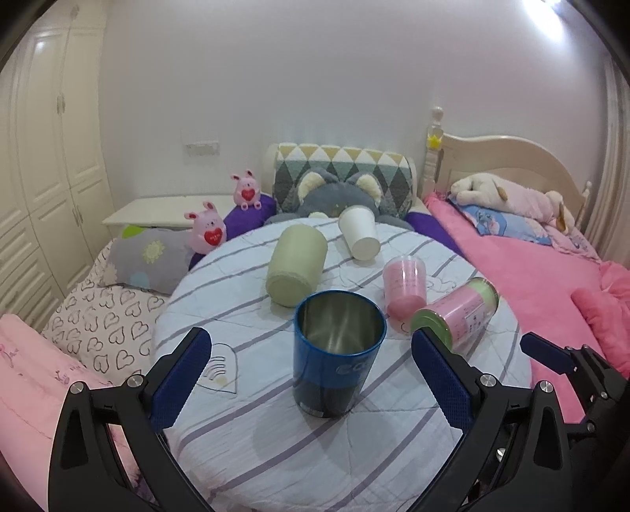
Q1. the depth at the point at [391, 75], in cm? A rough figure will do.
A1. about 91 cm

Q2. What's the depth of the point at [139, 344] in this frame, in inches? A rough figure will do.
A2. about 27 in

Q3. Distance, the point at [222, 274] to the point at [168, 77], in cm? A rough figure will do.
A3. about 144 cm

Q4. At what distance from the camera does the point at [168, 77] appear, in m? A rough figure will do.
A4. about 0.95 m

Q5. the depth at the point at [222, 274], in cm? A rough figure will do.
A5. about 37 cm

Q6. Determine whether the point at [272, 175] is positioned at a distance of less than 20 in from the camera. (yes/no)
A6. no

